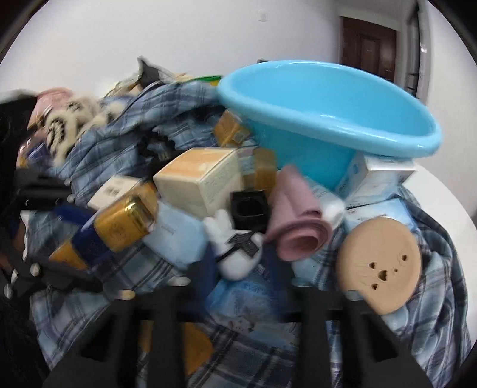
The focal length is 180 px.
Q1. Stitching this image onto the right end of a panorama, would the round tan disc sit nearer the stitch line than the far edge?
A1. no

Q2. Sorting detections by x ascending, would the round tan disc come after or before an object sitting exactly at the image centre?
A2. after

